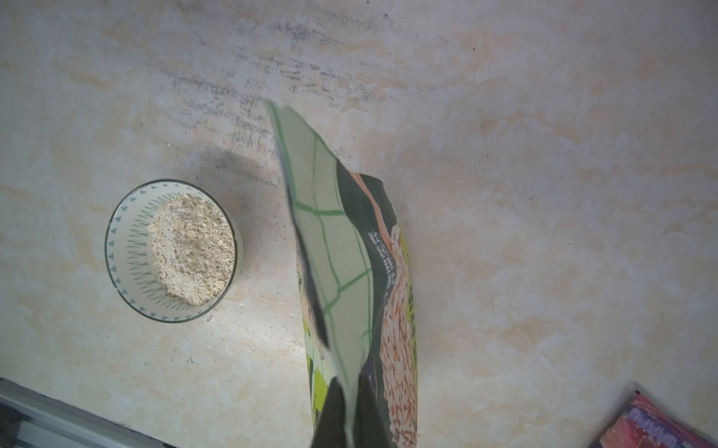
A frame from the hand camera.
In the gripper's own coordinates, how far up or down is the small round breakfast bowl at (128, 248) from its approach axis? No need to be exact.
2 centimetres down
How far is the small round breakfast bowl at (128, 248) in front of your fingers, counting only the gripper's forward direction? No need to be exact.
13 centimetres
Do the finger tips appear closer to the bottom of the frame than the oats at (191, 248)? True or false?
True
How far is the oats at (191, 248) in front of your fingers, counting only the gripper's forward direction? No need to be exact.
14 centimetres
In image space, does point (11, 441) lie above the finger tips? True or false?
False
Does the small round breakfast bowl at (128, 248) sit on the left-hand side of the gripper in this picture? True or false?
True
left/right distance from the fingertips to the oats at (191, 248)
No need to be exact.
15 centimetres to the left
